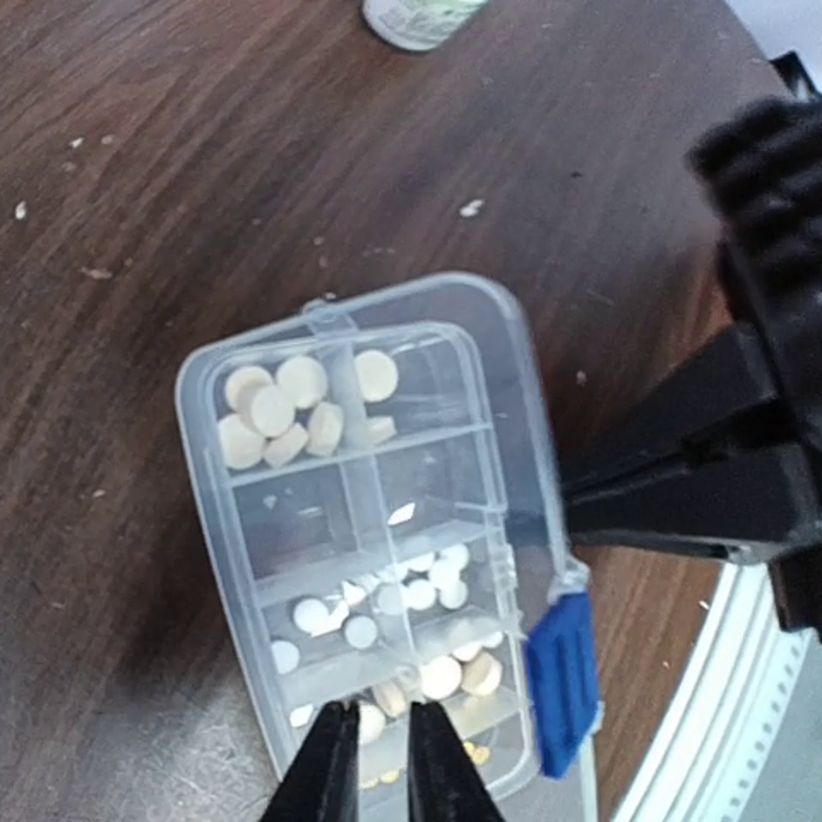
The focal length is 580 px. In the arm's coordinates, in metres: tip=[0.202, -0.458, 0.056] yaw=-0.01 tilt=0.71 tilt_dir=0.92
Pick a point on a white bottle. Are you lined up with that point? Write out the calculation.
White bottle: at (410, 24)
Going straight down, the gripper lands at: (339, 693)
Error right in the picture ≈ 0.021 m
Error up in the picture ≈ 0.180 m
Picture right, in the arm's axes = (cos(yaw), sin(yaw)) = (cos(-0.01), sin(-0.01)) = (1.000, -0.010)
Picture up, in the arm's axes = (-sin(yaw), cos(yaw)) = (0.010, 1.000)
Move = error right · picture right + error up · picture up = 0.021 · (1.000, -0.010) + 0.180 · (0.010, 1.000) = (0.023, 0.180) m
Goal = tip + move = (0.202, -0.458) + (0.023, 0.180) = (0.225, -0.278) m
Length of the move = √(0.023² + 0.180²) = 0.181 m
Lined up (within 0.02 m)? 0.181 ≥ 0.02, so no
